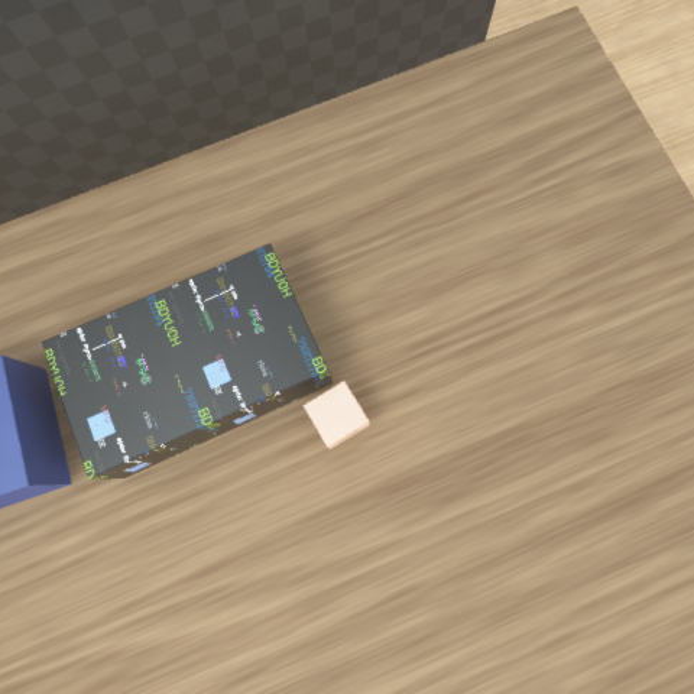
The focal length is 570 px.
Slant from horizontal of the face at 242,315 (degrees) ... 0
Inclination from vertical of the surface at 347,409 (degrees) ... 90
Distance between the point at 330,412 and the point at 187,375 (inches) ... 3.3
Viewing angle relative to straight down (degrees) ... 13
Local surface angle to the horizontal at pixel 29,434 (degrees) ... 90
